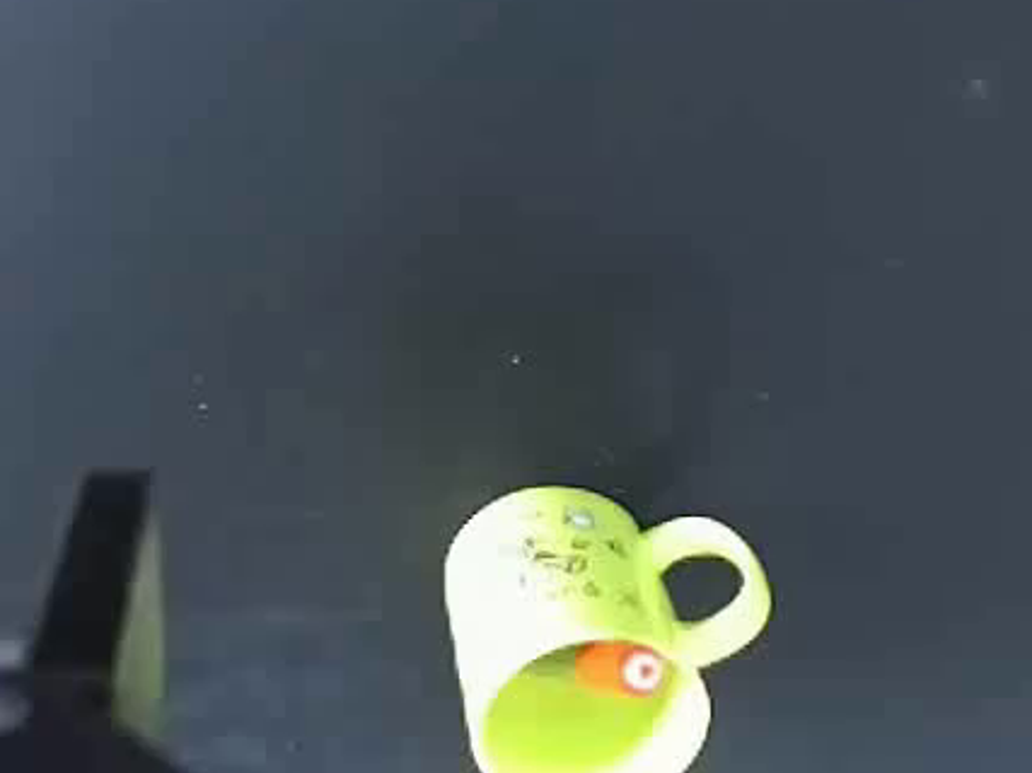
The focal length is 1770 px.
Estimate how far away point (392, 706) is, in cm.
76.1
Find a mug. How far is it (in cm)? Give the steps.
Pixel: (537, 585)
Opposite edges: (447, 623), (708, 686)
Apparent size = sqrt((708 - 447)^2 + (686 - 623)^2) = 268 px
Physical size ≈ 10.1 cm
Distance from the camera = focal length * physical size / apparent size = 1770 * 10.1 / 268 = 66.7 cm
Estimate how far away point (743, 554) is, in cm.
68.4
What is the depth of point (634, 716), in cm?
66.9
